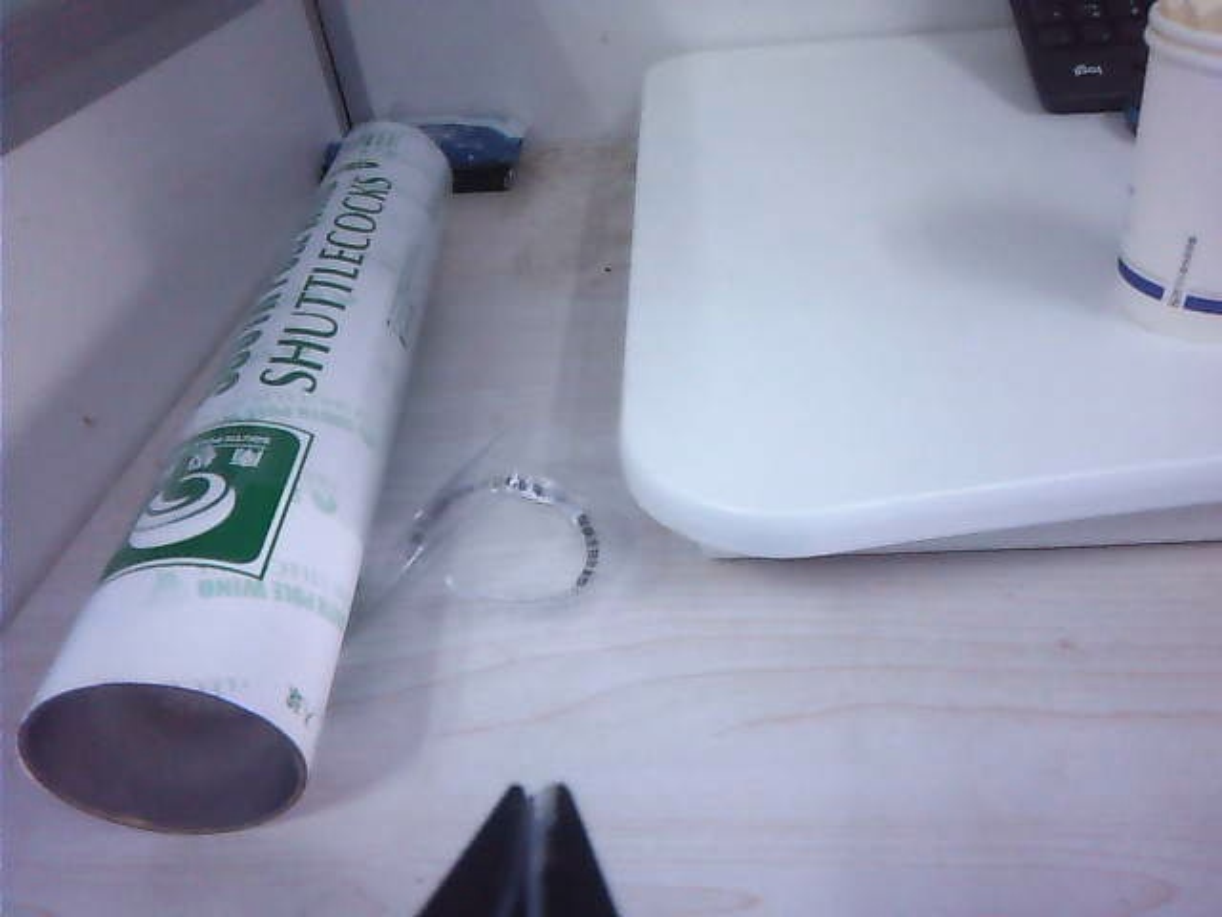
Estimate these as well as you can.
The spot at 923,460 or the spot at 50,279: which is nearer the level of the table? the spot at 923,460
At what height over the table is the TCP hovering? 0.128 meters
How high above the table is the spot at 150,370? 0.017 meters
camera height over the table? 0.217 meters
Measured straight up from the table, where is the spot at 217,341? 0.000 meters
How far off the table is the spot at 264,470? 0.063 meters
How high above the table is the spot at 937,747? 0.000 meters
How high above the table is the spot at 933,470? 0.056 meters
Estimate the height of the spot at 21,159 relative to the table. 0.118 meters
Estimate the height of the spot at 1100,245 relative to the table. 0.060 meters
